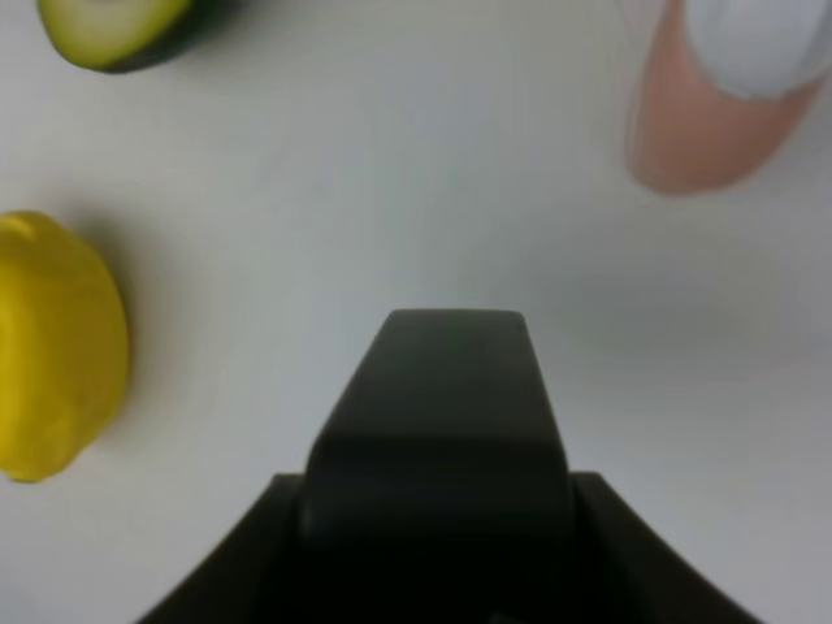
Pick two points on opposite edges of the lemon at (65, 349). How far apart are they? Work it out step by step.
True span: about 7.6 cm
Opposite edges: (65, 229), (65, 467)
Span in the image = 467 - 229 = 238 px
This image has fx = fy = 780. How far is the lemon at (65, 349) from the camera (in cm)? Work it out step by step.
Depth = focal length * true span / span in the image = 780 * 7.6 / 238 = 24.9 cm
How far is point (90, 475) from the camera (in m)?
0.294
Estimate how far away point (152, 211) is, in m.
0.277
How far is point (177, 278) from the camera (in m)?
0.278
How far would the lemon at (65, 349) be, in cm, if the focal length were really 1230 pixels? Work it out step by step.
Depth = focal length * true span / span in the image = 1230 * 7.6 / 238 = 39.3 cm
